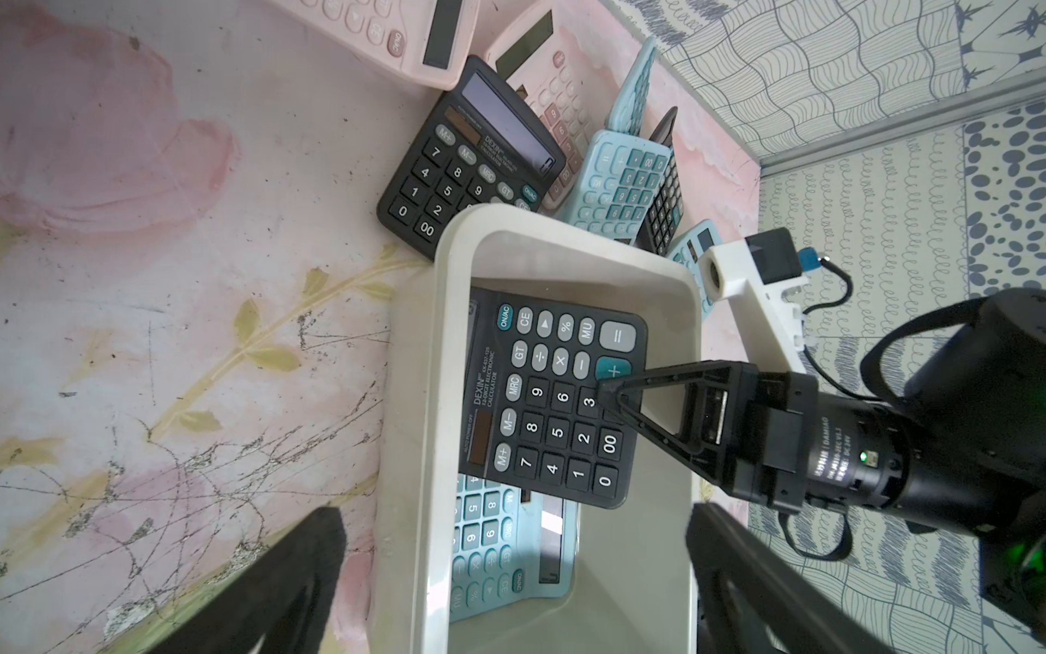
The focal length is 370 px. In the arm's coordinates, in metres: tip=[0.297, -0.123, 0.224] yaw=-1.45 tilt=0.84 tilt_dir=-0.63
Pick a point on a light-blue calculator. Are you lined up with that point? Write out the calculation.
Light-blue calculator: pixel (626, 162)
Going straight down, the gripper lands at: (339, 422)
Error right in the picture: about 0.223 m
Error up in the picture: about 0.216 m
Picture right, in the arm's axes = (cos(yaw), sin(yaw)) = (cos(-1.45), sin(-1.45)) = (0.121, -0.993)
Picture up, in the arm's axes = (-sin(yaw), cos(yaw)) = (0.993, 0.121)
Move = error right * picture right + error up * picture up = 0.223 * (0.121, -0.993) + 0.216 * (0.993, 0.121) = (0.241, -0.195) m
Goal = tip + move = (0.297, -0.123) + (0.241, -0.195) = (0.538, -0.318) m
Distance to move = sqrt(0.241^2 + (-0.195)^2) = 0.310 m
Lined up (within 0.02 m)? 0.310 >= 0.02, so no
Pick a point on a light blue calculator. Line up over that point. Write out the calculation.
Light blue calculator: pixel (514, 527)
Going straight down, the gripper lands at: (339, 422)
Error right in the picture: about 0.137 m
Error up in the picture: about -0.092 m
Picture right, in the arm's axes = (cos(yaw), sin(yaw)) = (cos(-1.45), sin(-1.45)) = (0.121, -0.993)
Picture up, in the arm's axes = (-sin(yaw), cos(yaw)) = (0.993, 0.121)
Move = error right * picture right + error up * picture up = 0.137 * (0.121, -0.993) + (-0.092) * (0.993, 0.121) = (-0.075, -0.147) m
Goal = tip + move = (0.297, -0.123) + (-0.075, -0.147) = (0.222, -0.270) m
Distance to move = sqrt((-0.075)^2 + (-0.147)^2) = 0.165 m
Lined up before the move (within 0.02 m)? 0.165 >= 0.02, so no
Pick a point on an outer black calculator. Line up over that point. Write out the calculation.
Outer black calculator: pixel (655, 235)
Going straight down, the gripper lands at: (339, 422)
Error right in the picture: about 0.349 m
Error up in the picture: about 0.187 m
Picture right, in the arm's axes = (cos(yaw), sin(yaw)) = (cos(-1.45), sin(-1.45)) = (0.121, -0.993)
Picture up, in the arm's axes = (-sin(yaw), cos(yaw)) = (0.993, 0.121)
Move = error right * picture right + error up * picture up = 0.349 * (0.121, -0.993) + 0.187 * (0.993, 0.121) = (0.228, -0.324) m
Goal = tip + move = (0.297, -0.123) + (0.228, -0.324) = (0.525, -0.447) m
Distance to move = sqrt(0.228^2 + (-0.324)^2) = 0.396 m
Lined up before the move (within 0.02 m)? 0.396 >= 0.02, so no
